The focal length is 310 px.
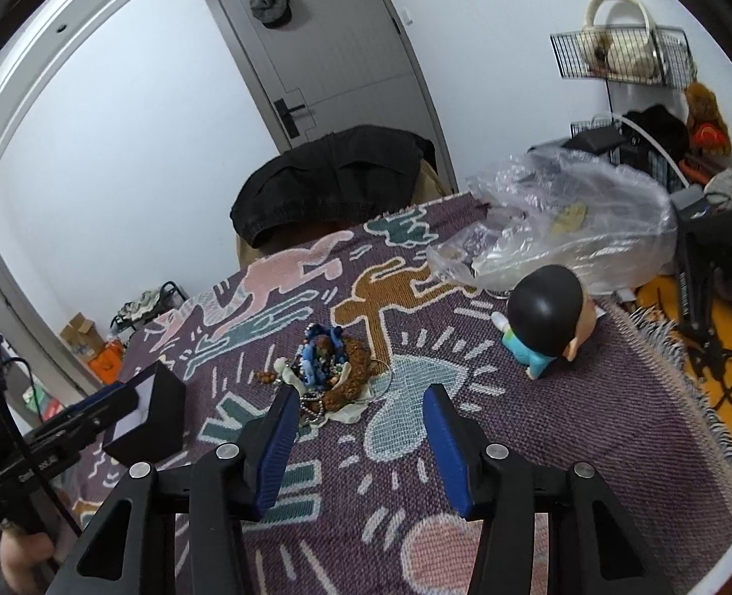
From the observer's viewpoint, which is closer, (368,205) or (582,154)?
(582,154)

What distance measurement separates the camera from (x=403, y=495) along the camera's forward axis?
18.2cm

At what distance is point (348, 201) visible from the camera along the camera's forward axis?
64.9 cm

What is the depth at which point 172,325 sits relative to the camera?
53.7cm

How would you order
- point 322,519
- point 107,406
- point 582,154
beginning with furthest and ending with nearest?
point 582,154 → point 322,519 → point 107,406

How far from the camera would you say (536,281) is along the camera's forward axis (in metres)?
0.186

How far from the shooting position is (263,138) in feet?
4.755

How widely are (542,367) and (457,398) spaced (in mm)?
72

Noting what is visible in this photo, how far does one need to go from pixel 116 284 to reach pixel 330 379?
2266 mm

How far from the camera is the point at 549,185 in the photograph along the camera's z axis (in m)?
0.287

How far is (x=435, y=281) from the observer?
358 mm

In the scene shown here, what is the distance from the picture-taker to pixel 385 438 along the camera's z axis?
226 millimetres

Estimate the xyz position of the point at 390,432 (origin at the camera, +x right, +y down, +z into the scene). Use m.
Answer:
(0.020, 0.107, 0.228)

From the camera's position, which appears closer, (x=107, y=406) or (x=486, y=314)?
(x=107, y=406)

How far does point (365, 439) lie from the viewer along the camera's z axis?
232 mm

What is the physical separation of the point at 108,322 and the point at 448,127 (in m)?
2.740

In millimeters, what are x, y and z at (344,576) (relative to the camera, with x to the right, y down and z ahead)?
(-13, 186, 143)

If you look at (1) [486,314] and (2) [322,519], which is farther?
(1) [486,314]

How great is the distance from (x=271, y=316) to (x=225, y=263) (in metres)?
1.588

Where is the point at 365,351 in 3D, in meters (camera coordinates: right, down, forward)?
(-0.001, 0.051, 0.291)

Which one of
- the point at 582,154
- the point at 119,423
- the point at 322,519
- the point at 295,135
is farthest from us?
the point at 295,135

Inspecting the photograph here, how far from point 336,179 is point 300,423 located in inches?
21.87

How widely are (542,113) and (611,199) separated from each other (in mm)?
730
